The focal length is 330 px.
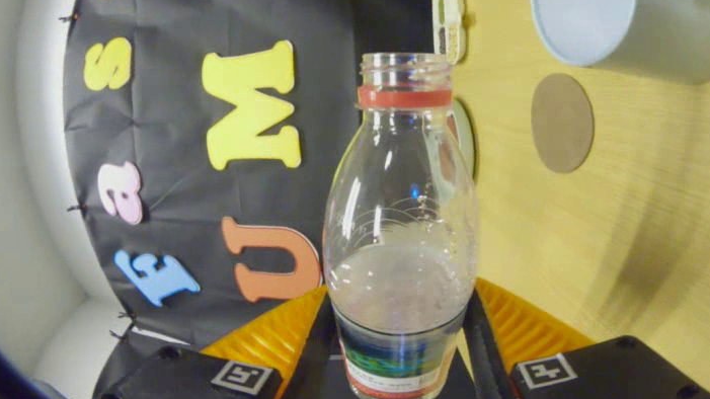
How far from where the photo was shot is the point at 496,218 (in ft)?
1.33

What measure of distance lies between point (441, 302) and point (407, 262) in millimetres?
22

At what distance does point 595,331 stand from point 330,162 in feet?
2.37

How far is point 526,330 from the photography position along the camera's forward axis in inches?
3.71

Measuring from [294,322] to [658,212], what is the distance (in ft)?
0.71

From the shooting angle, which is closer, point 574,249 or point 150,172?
point 574,249

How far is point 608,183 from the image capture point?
194mm

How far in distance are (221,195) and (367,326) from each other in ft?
3.01

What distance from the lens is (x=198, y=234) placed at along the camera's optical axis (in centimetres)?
99.2

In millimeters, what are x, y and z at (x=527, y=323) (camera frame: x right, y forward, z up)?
(58, 98, -53)

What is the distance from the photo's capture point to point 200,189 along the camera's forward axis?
37.00 inches

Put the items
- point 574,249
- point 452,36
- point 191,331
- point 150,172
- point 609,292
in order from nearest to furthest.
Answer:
point 609,292, point 574,249, point 452,36, point 150,172, point 191,331

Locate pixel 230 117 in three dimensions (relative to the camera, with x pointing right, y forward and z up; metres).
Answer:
(-0.350, 0.849, 0.245)

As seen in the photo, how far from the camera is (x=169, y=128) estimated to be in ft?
2.94

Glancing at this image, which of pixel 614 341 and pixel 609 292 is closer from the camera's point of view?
pixel 614 341

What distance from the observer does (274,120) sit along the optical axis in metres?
0.83

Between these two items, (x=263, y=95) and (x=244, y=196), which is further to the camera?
(x=244, y=196)

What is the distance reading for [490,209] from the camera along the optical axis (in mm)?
421

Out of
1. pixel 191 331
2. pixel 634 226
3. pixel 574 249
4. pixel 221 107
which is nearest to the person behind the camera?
pixel 634 226

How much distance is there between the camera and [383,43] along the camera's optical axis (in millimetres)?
719

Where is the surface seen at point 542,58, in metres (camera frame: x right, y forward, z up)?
(0.177, 0.251, 0.150)

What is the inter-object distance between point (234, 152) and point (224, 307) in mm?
635

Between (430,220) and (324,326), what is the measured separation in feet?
0.22
